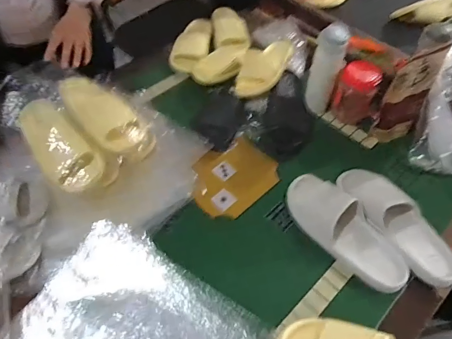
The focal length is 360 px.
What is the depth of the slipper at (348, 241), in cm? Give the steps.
Edges: (291, 182), (407, 281)
Real size across the line of sight ≈ 29.4 cm
Size in the image = √((407 - 291)² + (281 - 182)²) = 153 px
Depth = focal length · real size / size in the image = 360 · 29.4 / 153 = 69.2 cm
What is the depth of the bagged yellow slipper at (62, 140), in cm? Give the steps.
Edges: (22, 109), (94, 186)
Real size across the line of sight ≈ 21.3 cm
Size in the image = √((94 - 22)² + (186 - 109)²) = 105 px
Depth = focal length · real size / size in the image = 360 · 21.3 / 105 = 73.0 cm
